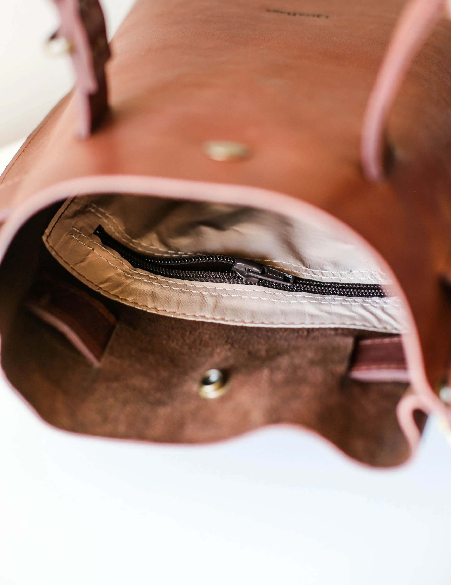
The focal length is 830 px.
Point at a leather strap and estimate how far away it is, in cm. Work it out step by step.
Position in the image: (72, 315)
Edges: (34, 282), (107, 344)
Apparent size = sqrt((107 - 34)**2 + (344 - 282)**2) = 96 px
Physical size ~ 4.3 cm
Distance = focal length * physical size / apparent size = 830 * 4.3 / 96 = 37.2 cm
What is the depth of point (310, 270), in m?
0.415
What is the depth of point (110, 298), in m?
0.400
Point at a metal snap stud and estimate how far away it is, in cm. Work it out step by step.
Position in the image: (226, 150)
Edges: (202, 148), (250, 152)
Apparent size = sqrt((250 - 202)**2 + (152 - 148)**2) = 48 px
Physical size ~ 1.8 cm
Distance = focal length * physical size / apparent size = 830 * 1.8 / 48 = 31.1 cm
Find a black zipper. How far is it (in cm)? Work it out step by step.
Position in the image: (231, 272)
Edges: (93, 232), (383, 295)
Apparent size = sqrt((383 - 93)**2 + (295 - 232)**2) = 297 px
Physical size ~ 14.6 cm
Distance = focal length * physical size / apparent size = 830 * 14.6 / 297 = 40.8 cm
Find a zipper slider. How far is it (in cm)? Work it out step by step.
Position in the image: (260, 272)
Edges: (231, 267), (293, 281)
Apparent size = sqrt((293 - 231)**2 + (281 - 267)**2) = 64 px
Physical size ~ 3.1 cm
Distance = focal length * physical size / apparent size = 830 * 3.1 / 64 = 40.2 cm
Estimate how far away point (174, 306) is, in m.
0.403
